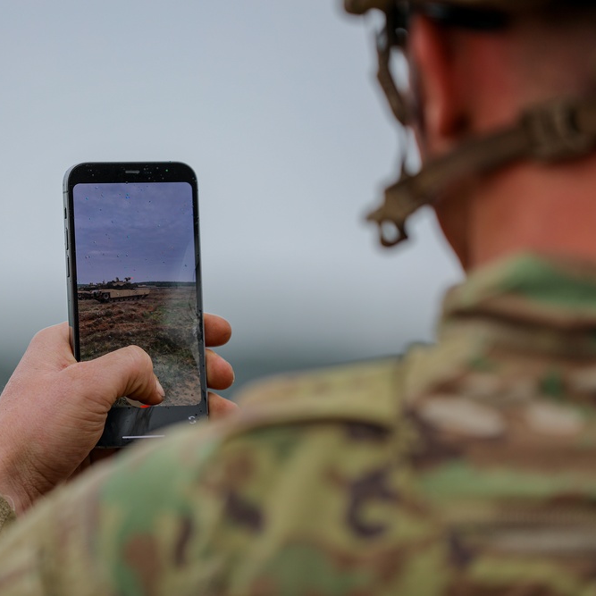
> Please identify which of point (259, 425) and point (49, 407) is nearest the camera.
point (259, 425)
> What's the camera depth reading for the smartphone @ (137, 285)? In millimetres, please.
757 mm
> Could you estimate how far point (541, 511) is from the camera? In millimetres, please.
438 mm
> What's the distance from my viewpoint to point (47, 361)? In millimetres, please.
723 mm
